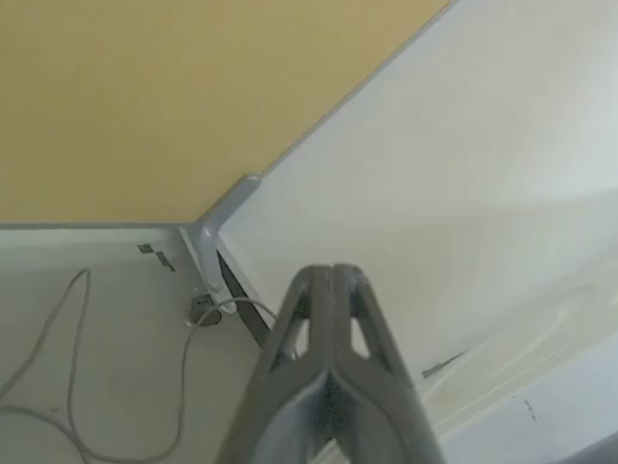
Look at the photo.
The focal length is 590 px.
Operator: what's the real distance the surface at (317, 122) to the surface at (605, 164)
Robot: 0.516 m
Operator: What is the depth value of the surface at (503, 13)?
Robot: 1.023 m
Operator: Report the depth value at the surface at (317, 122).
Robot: 1.111 m
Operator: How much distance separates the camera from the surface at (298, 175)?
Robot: 1.212 m
